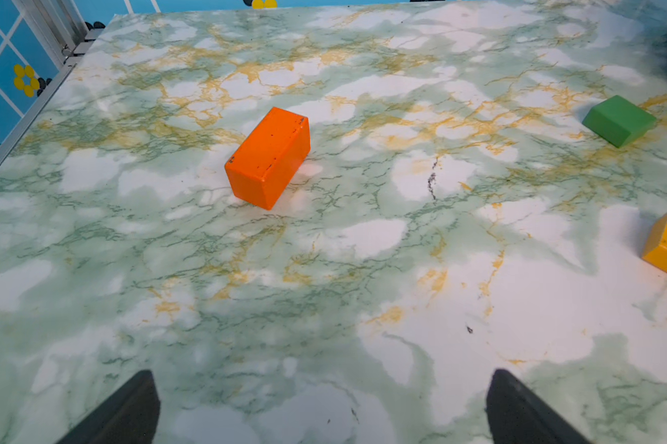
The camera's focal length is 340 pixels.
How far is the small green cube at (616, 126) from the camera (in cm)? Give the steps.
Physical size ~ 3.3 cm
Edge pixels: (607, 140), (632, 103)
Size in the image = sqrt((632 - 607)**2 + (140 - 103)**2) = 45 px
Depth = focal length * physical size / size in the image = 340 * 3.3 / 45 = 24.9 cm
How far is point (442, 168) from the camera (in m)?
0.241
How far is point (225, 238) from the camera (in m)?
0.213
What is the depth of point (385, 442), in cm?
14.8
